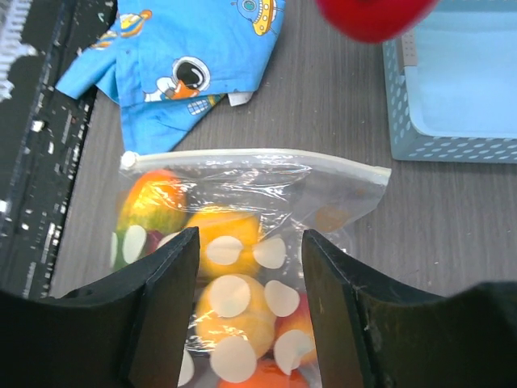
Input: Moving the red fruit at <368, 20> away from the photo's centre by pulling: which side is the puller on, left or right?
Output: Right.
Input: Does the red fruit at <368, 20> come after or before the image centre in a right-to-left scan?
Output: Before.
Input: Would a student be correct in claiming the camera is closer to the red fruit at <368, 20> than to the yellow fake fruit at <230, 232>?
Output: Yes.
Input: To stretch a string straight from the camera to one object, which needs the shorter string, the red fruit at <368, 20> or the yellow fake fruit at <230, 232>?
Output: The red fruit.
